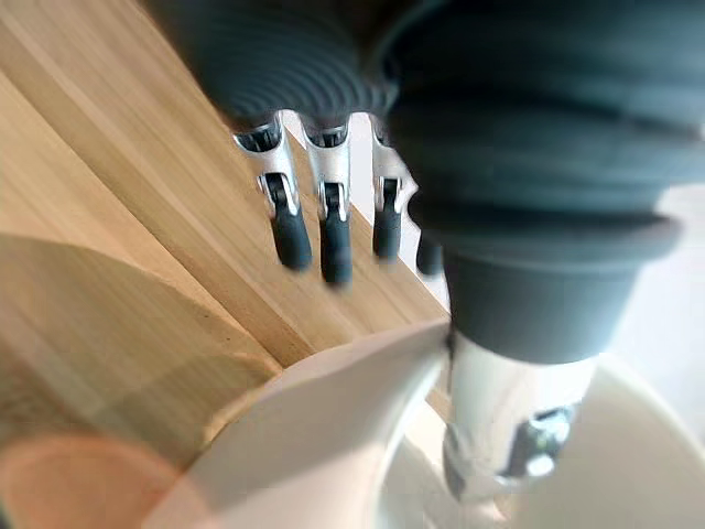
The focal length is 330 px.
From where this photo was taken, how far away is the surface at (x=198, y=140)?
Approximately 12.7 cm.
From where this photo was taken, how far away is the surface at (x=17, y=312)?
Approximately 8.3 cm.
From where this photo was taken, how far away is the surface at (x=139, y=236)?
Approximately 11.4 cm.
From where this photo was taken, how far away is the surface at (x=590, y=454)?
Approximately 10.3 cm.
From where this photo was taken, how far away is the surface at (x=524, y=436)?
Approximately 7.7 cm.
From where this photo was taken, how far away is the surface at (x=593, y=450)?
Approximately 10.2 cm.
